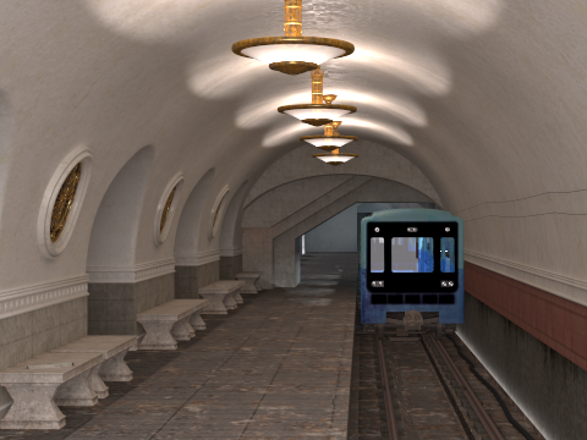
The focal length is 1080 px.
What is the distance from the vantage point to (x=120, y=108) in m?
11.6

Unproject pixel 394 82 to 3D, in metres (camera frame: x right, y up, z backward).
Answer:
(1.45, 1.97, -15.50)

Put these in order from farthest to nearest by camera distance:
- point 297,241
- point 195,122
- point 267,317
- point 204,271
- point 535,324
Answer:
1. point 297,241
2. point 204,271
3. point 267,317
4. point 195,122
5. point 535,324

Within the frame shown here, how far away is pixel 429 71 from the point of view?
13.2m

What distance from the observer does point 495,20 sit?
888cm

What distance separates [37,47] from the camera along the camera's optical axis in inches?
328

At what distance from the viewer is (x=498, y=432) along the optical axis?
13.5 meters

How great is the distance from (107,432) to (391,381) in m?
9.84

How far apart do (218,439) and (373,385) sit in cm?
997

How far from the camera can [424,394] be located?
18717mm

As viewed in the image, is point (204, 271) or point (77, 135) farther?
point (204, 271)

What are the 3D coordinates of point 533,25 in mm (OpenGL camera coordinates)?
(1836, 1490, -8213)

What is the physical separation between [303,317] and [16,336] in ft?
36.1

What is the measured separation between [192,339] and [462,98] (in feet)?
20.4

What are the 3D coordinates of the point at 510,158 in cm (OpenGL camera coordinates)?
(277, 79, -1376)

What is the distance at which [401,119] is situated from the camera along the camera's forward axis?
65.2ft

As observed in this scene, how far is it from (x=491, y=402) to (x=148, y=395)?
23.8 ft

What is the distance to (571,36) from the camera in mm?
7692

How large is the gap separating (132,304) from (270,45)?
7.92 metres

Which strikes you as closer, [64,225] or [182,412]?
[182,412]

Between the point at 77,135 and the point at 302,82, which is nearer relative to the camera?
the point at 77,135

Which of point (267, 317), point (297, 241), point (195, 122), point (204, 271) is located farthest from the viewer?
point (297, 241)

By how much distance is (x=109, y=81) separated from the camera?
10.6 meters
